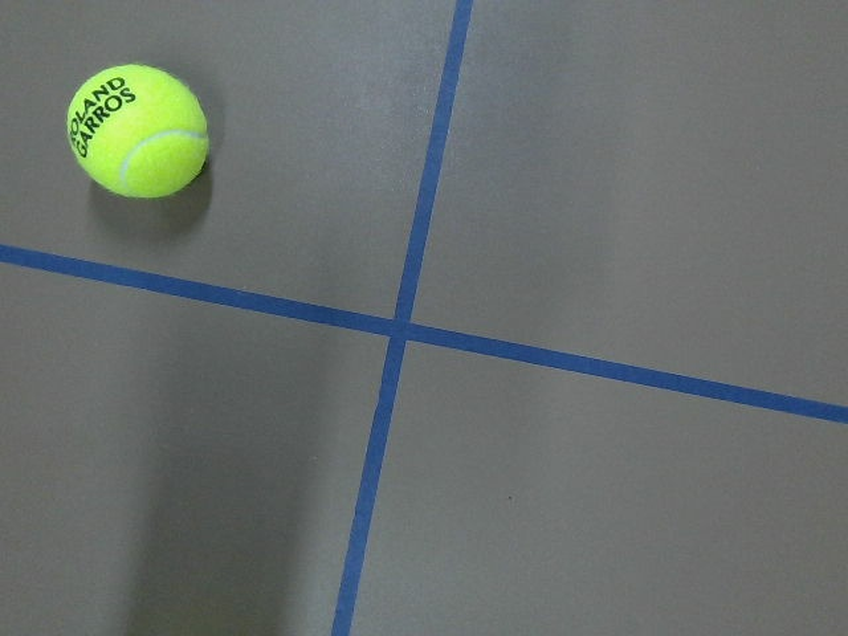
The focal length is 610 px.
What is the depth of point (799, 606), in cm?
35.6
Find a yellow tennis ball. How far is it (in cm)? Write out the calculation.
Position in the image: (137, 122)
Opposite edges: (137, 65), (137, 196)
Apparent size = 196 − 65 = 131 px
Real size ≈ 6.5 cm
Distance from the camera = focal length × real size / apparent size = 610 × 6.5 / 131 = 30.3 cm
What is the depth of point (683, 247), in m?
0.374
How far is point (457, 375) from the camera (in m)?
0.357
